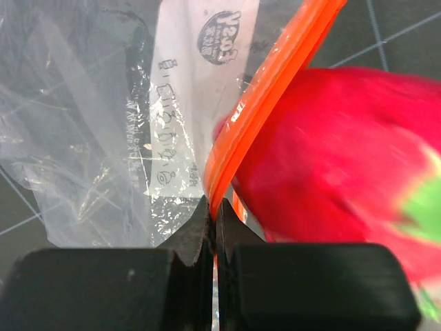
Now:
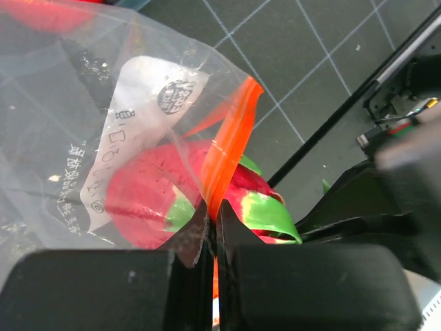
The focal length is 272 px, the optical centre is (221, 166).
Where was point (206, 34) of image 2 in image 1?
[353, 37]
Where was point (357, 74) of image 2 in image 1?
out of view
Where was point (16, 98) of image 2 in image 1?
[137, 59]
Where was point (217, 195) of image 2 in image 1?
moved
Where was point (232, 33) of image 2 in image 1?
[384, 42]
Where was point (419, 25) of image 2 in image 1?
out of view
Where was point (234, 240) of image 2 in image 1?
on the gripper
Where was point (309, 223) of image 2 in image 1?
moved
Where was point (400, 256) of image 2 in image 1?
moved
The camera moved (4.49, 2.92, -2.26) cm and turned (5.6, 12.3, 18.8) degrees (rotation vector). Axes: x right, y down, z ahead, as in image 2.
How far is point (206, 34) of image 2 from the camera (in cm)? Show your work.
Same point in image 1: (353, 37)
Lens distortion: small
With the camera's turn undone = (353, 37) rotated by (-5.6, -12.3, -18.8) degrees = (245, 52)
Shift in x = 245 − 206 = 39 px
Pixels from centre = 245 − 221 = 24 px
Depth = (focal length × move right − pixels from centre × move ahead) ÷ shift = (272 × 4.49 − 24 × (-2.26)) ÷ 39 = (1221.28 − (-54.24)) ÷ 39 = 1275.52 ÷ 39 = 32.7 cm
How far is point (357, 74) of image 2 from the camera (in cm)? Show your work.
Same point in image 1: out of view, so can't triangulate
Depth ≈ 40.0 cm
